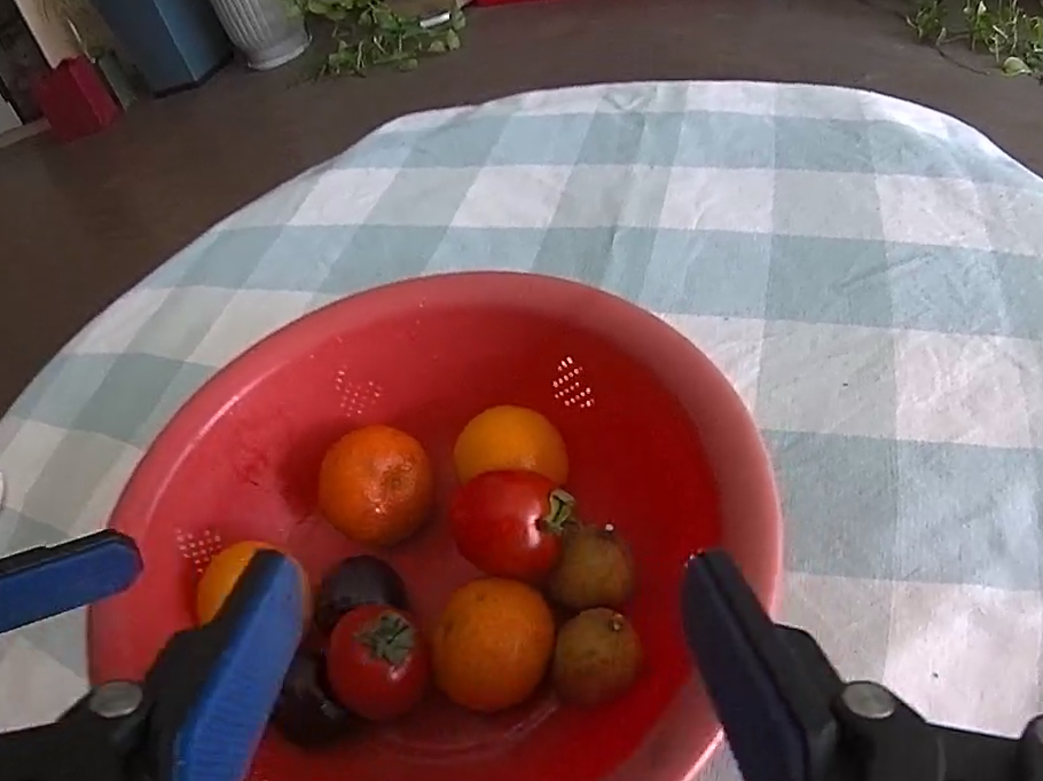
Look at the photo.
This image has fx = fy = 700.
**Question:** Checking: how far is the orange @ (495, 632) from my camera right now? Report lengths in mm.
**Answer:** Somewhere near 176 millimeters.

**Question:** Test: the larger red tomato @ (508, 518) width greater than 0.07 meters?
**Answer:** No

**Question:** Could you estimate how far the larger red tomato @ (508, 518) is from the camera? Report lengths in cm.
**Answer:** 18.6 centimeters or so.

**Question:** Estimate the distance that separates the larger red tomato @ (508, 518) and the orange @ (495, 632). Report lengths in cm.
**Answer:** 3.1 centimeters or so.

